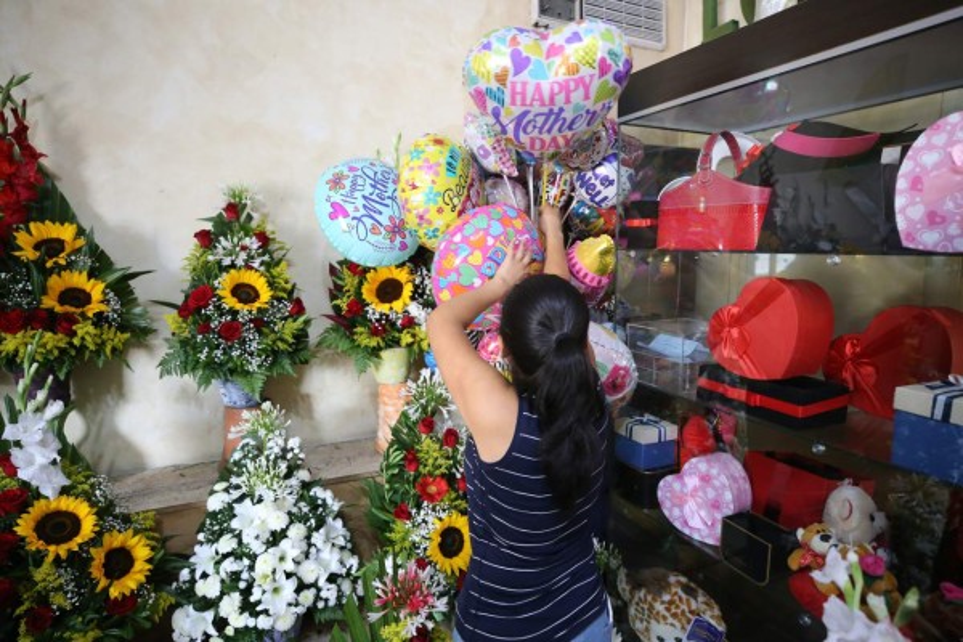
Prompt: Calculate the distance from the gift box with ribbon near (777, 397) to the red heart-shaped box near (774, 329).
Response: approx. 0.5 feet

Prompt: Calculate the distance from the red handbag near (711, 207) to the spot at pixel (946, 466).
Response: approx. 2.4 feet

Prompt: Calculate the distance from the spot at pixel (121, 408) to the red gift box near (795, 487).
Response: approx. 6.2 feet

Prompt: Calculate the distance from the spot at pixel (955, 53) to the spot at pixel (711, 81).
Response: approx. 1.4 feet

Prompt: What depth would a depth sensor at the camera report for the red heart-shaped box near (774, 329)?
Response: approx. 4.7 feet

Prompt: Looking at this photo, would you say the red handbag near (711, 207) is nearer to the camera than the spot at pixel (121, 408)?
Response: yes

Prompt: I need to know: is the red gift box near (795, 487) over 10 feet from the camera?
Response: no

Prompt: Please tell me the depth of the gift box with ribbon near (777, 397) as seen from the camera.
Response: approx. 4.6 feet

